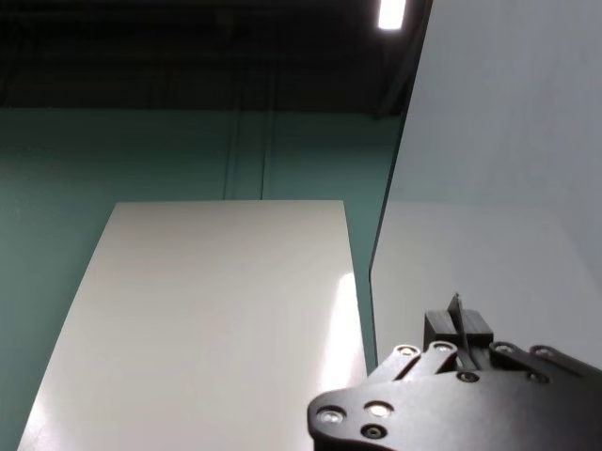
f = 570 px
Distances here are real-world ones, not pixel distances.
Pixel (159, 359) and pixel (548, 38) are 1.33 m apart.
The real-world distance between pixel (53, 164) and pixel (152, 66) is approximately 0.60 m.
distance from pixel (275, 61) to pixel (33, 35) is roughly 1.03 m
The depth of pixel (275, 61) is 2.40 m.
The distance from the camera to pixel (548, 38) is 0.31 m.
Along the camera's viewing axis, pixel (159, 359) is 1.46 m out.
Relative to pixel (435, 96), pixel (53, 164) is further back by 1.59 m.
